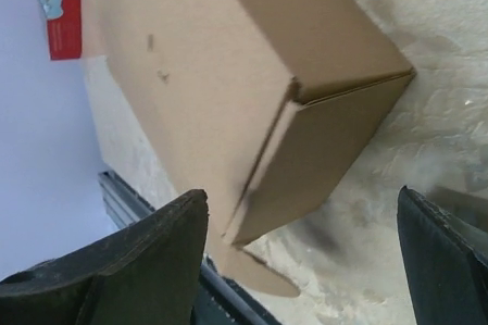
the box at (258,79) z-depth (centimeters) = 12.7
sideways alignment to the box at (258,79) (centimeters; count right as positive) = -1.2
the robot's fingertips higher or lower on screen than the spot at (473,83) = lower
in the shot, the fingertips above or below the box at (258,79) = below
